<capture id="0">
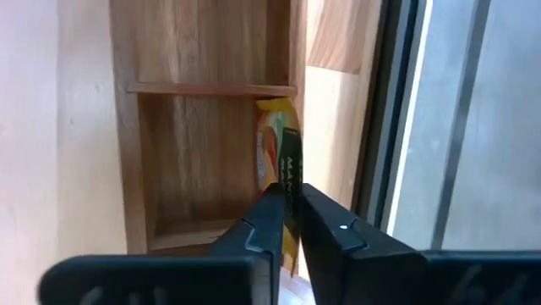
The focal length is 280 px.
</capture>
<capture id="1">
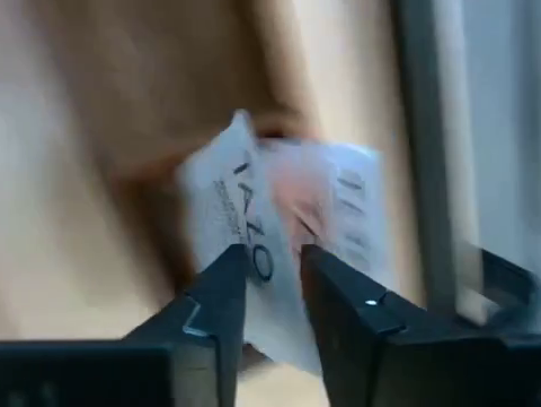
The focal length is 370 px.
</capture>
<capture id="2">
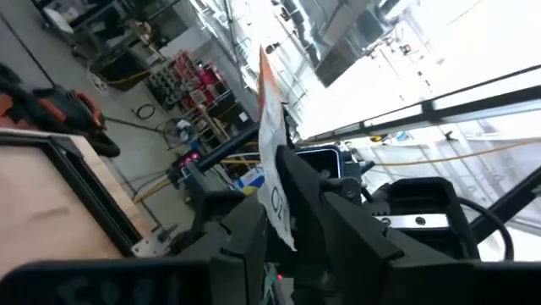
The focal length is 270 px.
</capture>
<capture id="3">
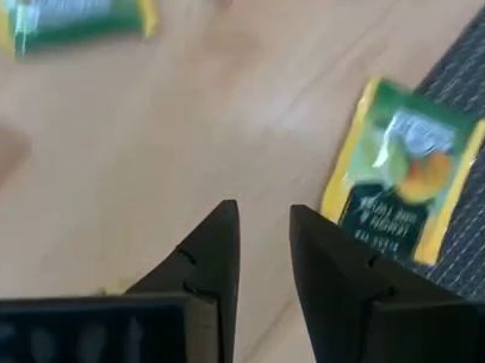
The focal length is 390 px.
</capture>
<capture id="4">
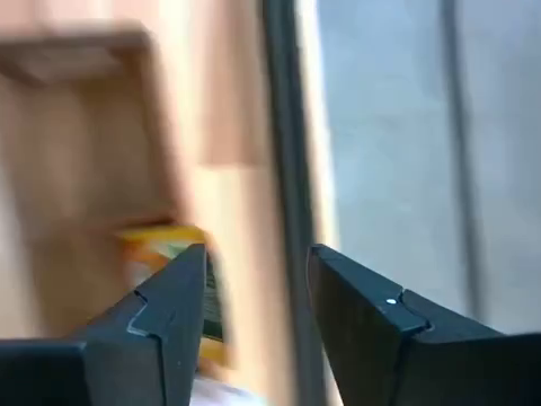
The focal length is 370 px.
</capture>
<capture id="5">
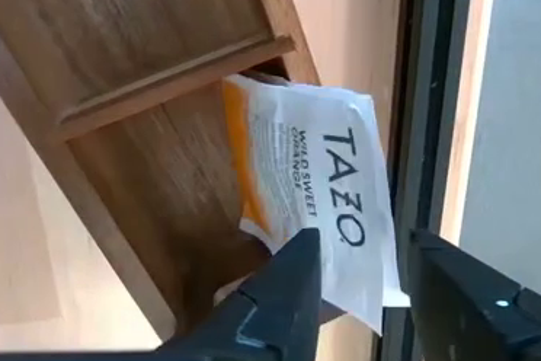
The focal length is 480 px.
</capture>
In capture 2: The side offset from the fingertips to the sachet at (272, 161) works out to 10 millimetres to the left.
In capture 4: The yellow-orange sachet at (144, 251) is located 100 millimetres from the end effector's fingertips.
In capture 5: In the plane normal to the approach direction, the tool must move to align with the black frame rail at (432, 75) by 31 millimetres to the right and 26 millimetres up.
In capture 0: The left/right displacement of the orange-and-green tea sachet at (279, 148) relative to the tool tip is 7 millimetres to the left.
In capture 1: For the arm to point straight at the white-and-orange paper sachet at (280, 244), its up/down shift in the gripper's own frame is 8 millimetres up.
